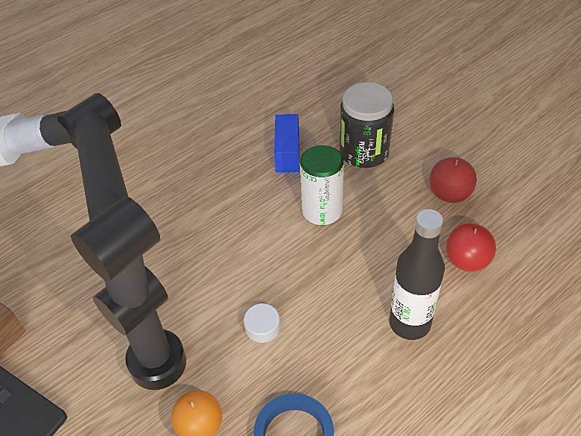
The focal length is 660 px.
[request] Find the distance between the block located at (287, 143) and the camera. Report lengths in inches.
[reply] 44.0
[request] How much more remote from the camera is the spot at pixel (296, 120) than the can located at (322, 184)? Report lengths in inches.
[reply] 6.7
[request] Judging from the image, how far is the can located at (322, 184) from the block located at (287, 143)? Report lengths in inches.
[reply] 6.4
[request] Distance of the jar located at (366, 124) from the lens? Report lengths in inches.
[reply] 41.6
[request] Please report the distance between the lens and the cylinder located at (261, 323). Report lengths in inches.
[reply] 36.5
